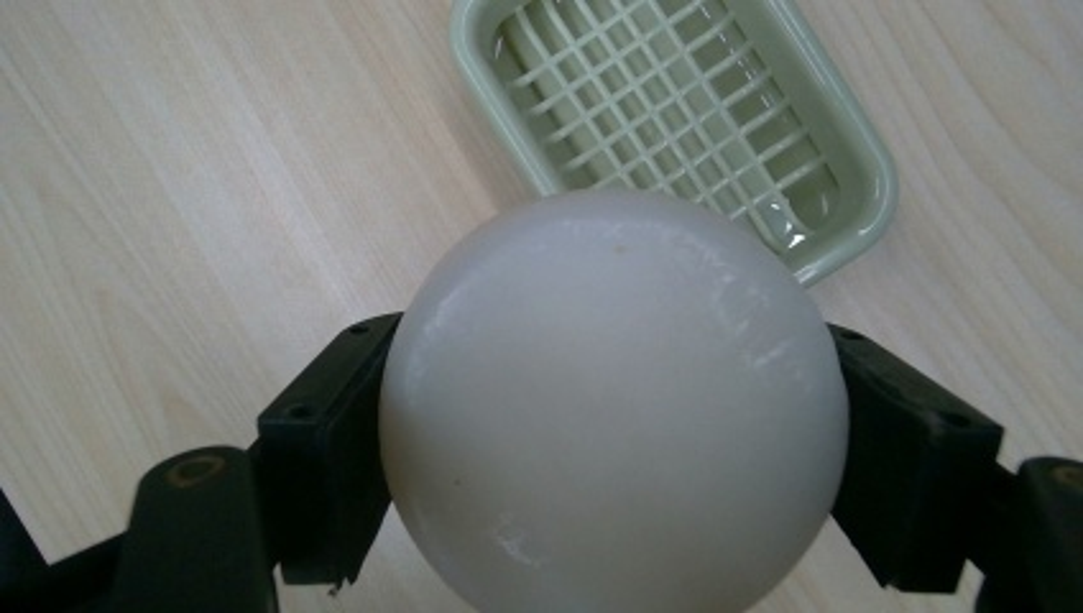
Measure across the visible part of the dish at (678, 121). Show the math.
Actual size ≈ 10.1 cm
Edge pixels: (509, 143), (882, 143)
Size in pixels = 882 - 509 = 373 px
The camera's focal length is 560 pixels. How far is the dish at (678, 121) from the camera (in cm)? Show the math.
Distance = focal length * actual size / size in pixels = 560 * 10.1 / 373 = 15.2 cm
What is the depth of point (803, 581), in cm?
18.7
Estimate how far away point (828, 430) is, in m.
0.07
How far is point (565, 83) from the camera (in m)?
0.17
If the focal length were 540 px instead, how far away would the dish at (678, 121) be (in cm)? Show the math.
Distance = focal length * actual size / size in pixels = 540 * 10.1 / 373 = 14.6 cm
